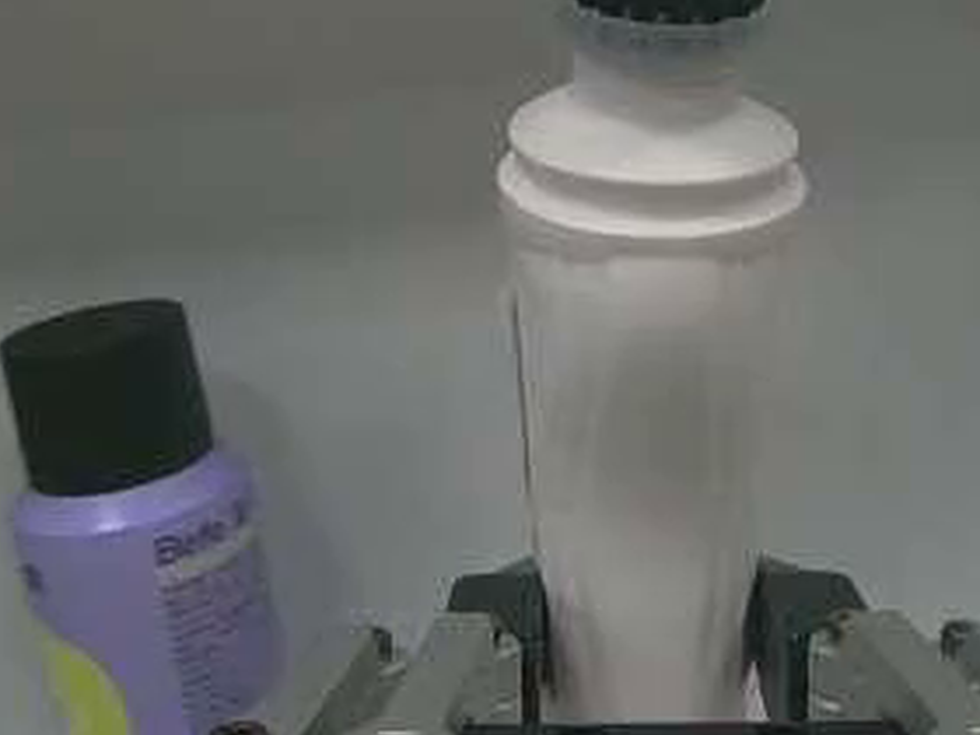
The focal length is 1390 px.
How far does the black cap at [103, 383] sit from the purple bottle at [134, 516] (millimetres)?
About 24 millimetres, straight-line.
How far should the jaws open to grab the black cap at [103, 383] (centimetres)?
I'd say 3.3 centimetres.
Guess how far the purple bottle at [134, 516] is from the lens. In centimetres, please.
Around 24.5 centimetres.
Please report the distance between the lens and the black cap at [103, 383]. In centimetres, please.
24.4 centimetres from the camera.
